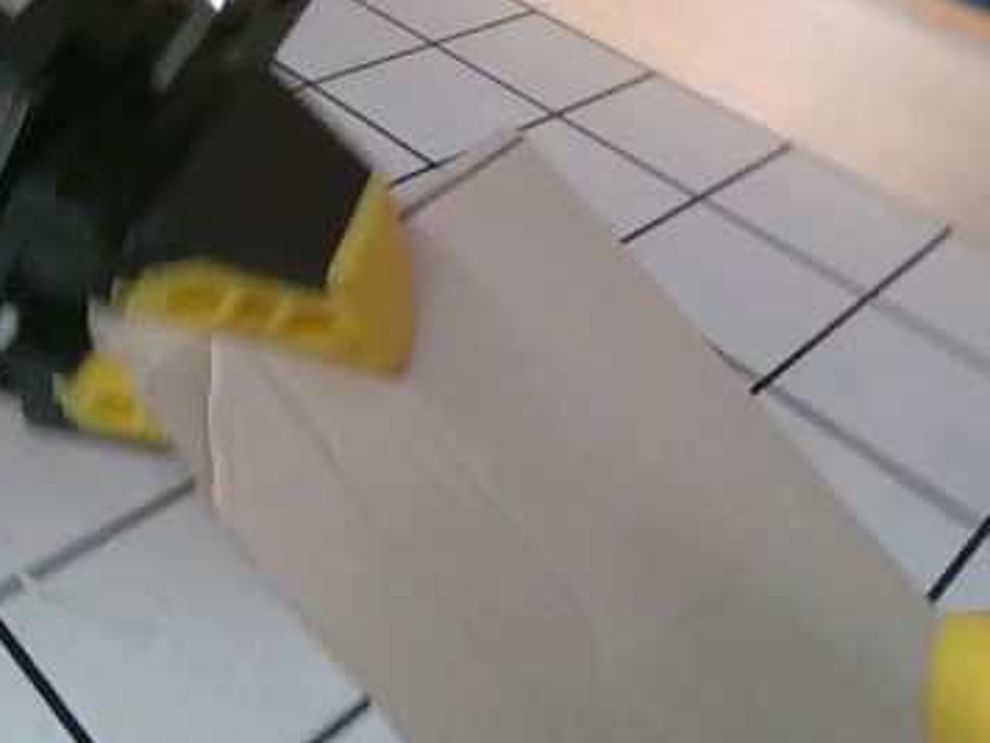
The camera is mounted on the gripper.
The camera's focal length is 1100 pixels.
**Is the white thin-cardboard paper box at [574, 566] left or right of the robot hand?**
I'd say right.

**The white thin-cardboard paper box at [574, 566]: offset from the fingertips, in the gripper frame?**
Go 31 mm right, 84 mm down and 109 mm forward.

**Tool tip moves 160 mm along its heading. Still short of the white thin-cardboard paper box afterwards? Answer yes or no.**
No.

